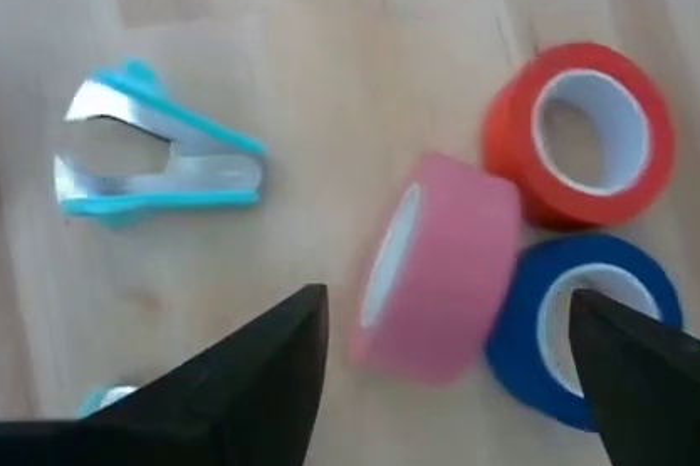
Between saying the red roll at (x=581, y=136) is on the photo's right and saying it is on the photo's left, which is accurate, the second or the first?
The first.
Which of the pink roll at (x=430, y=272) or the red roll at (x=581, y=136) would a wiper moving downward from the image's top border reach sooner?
The red roll.
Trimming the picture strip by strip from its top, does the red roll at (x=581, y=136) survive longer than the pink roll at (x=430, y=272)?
No.
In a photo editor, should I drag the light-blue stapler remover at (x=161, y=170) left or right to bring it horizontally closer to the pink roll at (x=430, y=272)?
Right.
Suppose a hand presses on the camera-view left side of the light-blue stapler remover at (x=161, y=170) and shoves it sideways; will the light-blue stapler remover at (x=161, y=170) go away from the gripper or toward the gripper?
Toward the gripper.
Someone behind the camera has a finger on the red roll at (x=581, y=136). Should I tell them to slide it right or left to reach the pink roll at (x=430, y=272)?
Left.
